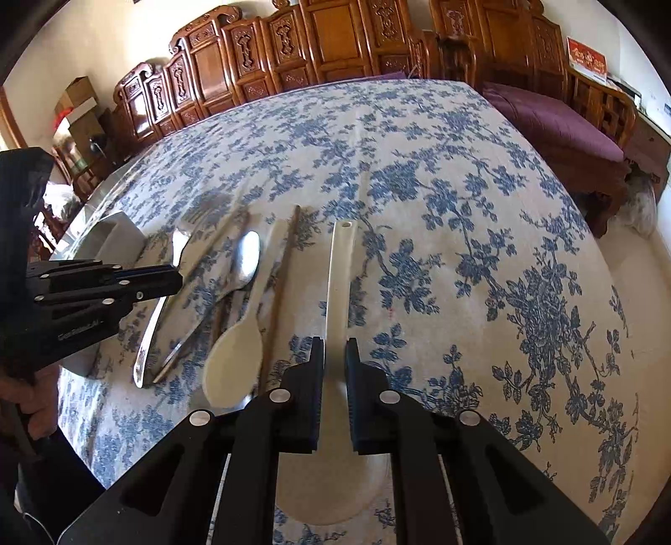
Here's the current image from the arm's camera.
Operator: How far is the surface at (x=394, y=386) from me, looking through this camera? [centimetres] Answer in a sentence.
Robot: The surface at (x=394, y=386) has a depth from the camera of 12.9 centimeters.
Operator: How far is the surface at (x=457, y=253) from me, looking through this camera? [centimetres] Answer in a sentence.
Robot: The surface at (x=457, y=253) has a depth from the camera of 16.7 centimeters.
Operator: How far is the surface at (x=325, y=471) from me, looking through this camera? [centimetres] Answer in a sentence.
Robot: The surface at (x=325, y=471) has a depth from the camera of 10.9 centimeters.
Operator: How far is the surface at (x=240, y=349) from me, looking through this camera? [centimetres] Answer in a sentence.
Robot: The surface at (x=240, y=349) has a depth from the camera of 14.9 centimeters.
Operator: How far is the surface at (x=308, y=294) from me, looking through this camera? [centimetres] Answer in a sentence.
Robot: The surface at (x=308, y=294) has a depth from the camera of 17.4 centimeters.
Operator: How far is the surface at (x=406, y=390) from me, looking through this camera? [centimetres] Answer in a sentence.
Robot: The surface at (x=406, y=390) has a depth from the camera of 12.6 centimeters.
